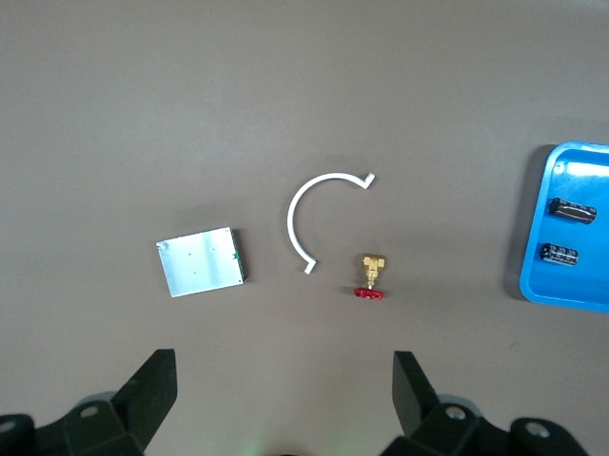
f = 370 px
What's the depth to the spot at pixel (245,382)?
68.9 centimeters
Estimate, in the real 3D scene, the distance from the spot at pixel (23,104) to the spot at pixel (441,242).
76.3 centimeters
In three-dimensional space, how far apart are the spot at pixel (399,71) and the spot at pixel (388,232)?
26.4 centimeters
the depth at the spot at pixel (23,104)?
63.7 centimeters
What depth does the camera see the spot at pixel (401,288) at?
64.7 centimeters
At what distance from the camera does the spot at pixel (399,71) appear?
59.6 centimeters
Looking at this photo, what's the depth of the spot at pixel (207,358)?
68.7 centimeters
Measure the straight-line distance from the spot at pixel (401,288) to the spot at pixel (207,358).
37.8 centimeters
